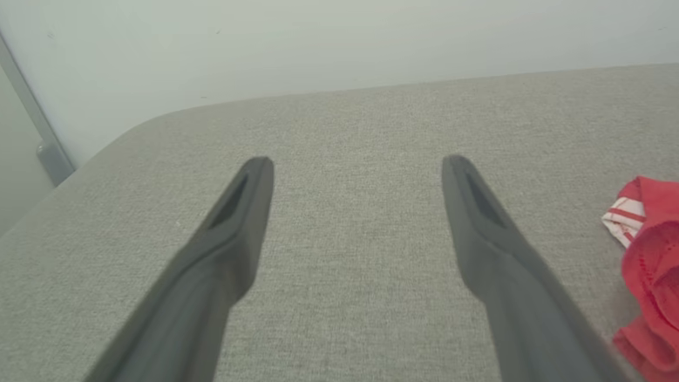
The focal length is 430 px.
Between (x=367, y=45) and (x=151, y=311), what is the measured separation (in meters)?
0.646

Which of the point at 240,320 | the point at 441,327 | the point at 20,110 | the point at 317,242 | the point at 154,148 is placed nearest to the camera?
the point at 441,327

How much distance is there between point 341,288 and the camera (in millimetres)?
261

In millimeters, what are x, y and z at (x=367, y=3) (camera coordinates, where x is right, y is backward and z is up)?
(43, -623, 286)

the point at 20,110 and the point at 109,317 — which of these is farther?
the point at 20,110

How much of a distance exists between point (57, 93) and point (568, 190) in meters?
0.904

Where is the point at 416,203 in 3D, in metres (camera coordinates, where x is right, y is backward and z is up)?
(0.055, -0.304, -0.008)

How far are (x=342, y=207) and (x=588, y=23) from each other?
20.82 inches

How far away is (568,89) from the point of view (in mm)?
401

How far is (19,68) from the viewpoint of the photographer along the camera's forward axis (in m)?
0.805

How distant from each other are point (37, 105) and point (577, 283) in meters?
0.968

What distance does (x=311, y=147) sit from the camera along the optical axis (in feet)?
1.305

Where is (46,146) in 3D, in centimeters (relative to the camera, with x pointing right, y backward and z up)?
(-57.3, -87.1, 8.8)

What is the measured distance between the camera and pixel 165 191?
38.8 cm

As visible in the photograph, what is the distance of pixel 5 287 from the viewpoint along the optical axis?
33.6 cm

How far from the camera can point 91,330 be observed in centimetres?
27.9

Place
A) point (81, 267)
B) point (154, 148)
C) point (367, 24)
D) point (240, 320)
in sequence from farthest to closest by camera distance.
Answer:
point (367, 24) > point (154, 148) > point (81, 267) > point (240, 320)

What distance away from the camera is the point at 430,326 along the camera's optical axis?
0.760 ft

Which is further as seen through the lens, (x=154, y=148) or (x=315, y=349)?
(x=154, y=148)

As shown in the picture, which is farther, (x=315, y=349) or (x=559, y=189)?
(x=559, y=189)

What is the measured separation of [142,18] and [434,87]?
525 mm

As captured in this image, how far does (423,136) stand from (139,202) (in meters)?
0.253

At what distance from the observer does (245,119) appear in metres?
0.487
